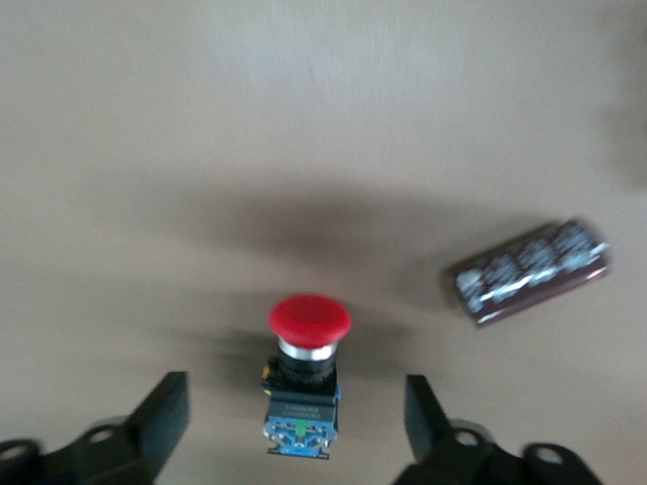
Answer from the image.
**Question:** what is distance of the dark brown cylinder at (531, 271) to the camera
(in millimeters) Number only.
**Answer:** 168

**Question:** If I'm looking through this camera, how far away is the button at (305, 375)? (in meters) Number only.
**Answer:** 0.184

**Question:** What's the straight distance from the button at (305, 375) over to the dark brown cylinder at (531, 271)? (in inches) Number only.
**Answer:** 4.4

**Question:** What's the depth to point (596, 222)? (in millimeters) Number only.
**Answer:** 186

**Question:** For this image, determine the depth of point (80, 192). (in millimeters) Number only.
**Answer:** 192

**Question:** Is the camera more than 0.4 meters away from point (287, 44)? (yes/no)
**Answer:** no

